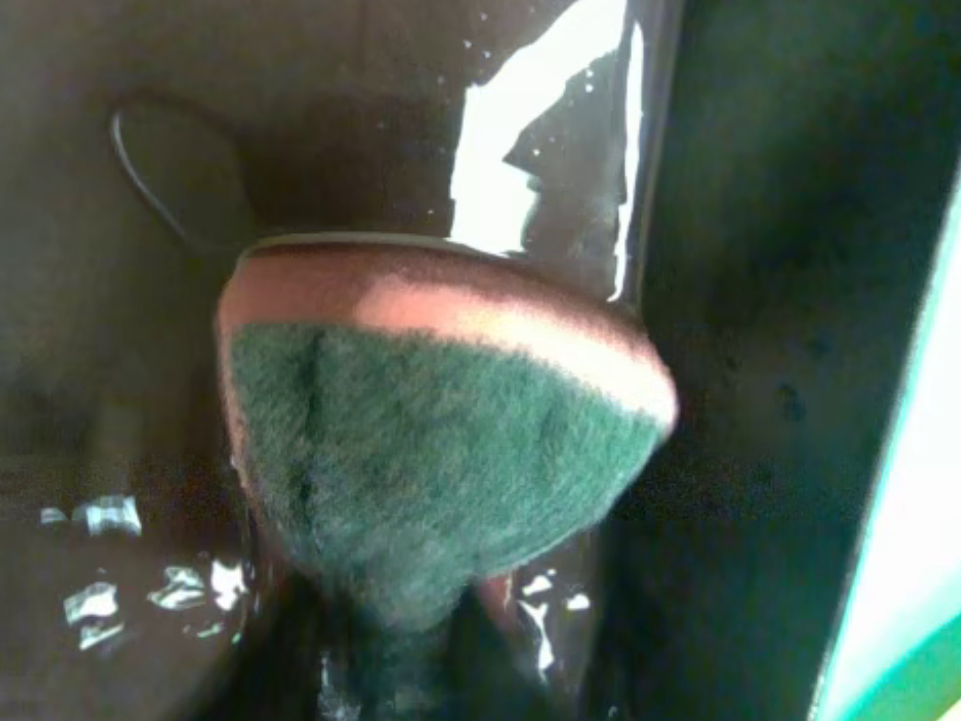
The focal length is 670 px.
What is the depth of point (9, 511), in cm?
10.0
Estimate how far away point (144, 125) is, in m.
0.087
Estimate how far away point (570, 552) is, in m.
0.105
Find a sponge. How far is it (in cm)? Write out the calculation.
Location: (451, 402)
Endpoints: (219, 304), (536, 554)
Apparent size = √((536 - 219)² + (554 - 304)²) = 404 px
Real size ≈ 4.5 cm
Depth = focal length · real size / apparent size = 670 · 4.5 / 404 = 7.5 cm
